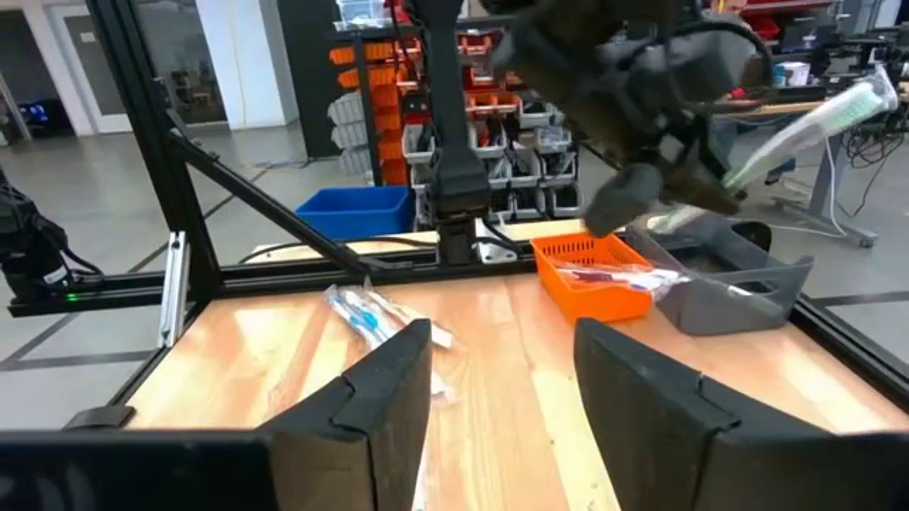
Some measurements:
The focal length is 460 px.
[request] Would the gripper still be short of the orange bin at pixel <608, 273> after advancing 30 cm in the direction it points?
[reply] yep
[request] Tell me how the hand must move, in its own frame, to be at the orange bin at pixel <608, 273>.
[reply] It's 16.1 cm right, 14.4 cm down and 38.5 cm forward.
